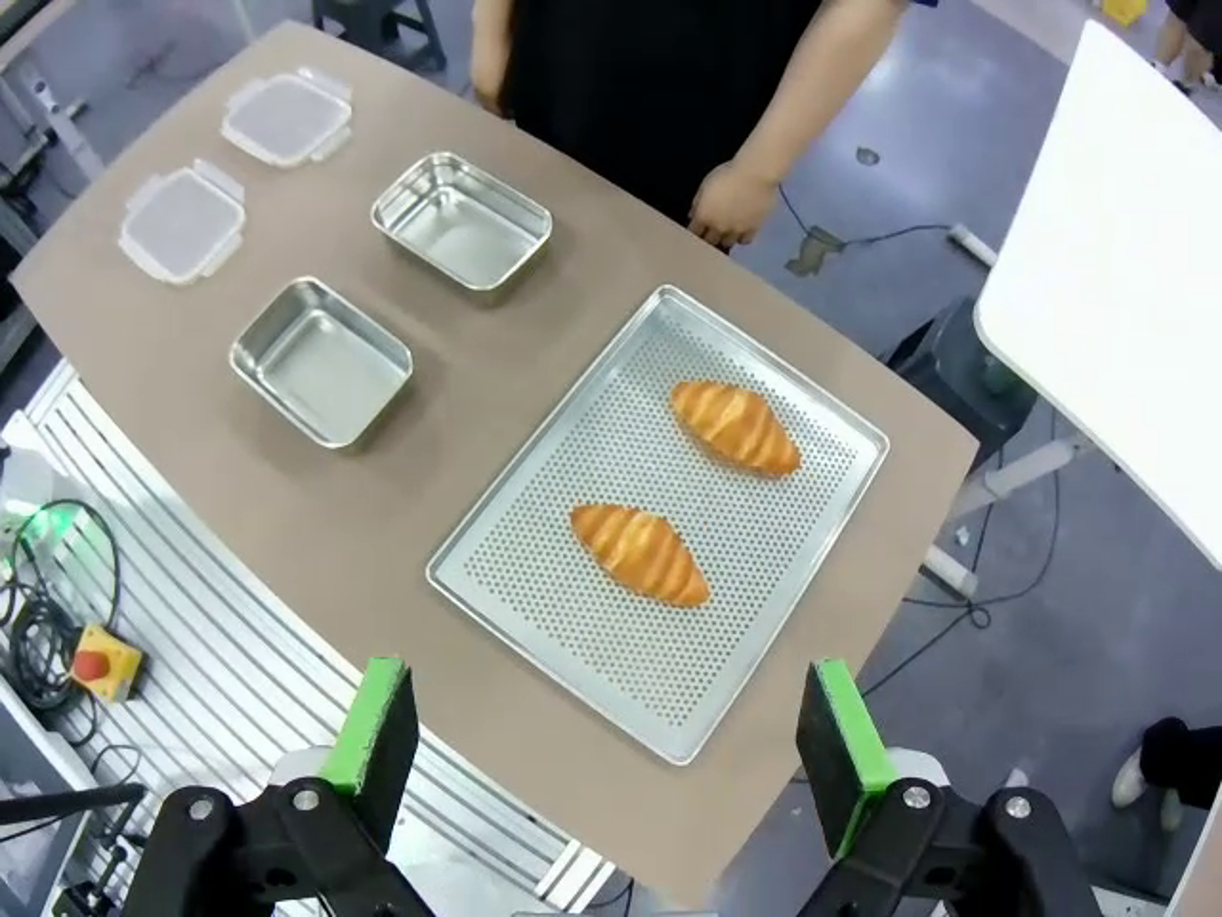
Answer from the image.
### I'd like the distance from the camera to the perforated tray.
634mm

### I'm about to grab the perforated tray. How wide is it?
308mm

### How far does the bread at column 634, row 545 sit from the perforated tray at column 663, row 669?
125mm

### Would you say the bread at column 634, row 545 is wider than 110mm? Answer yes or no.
no

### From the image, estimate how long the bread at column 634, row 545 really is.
129mm

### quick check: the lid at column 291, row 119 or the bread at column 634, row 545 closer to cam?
the bread

